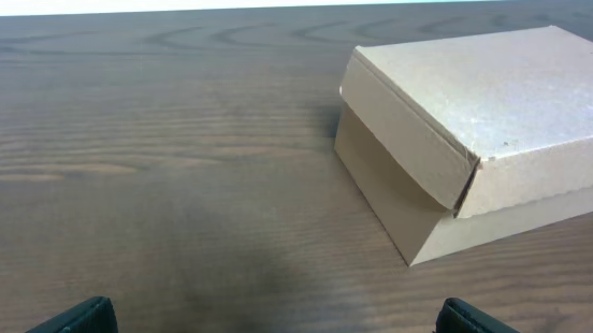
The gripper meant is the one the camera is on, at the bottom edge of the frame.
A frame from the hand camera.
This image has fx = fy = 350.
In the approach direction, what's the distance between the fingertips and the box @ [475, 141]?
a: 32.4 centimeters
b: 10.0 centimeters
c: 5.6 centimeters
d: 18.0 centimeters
b
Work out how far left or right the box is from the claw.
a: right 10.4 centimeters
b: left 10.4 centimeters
a
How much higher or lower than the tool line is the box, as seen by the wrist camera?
Up 1.8 centimeters.
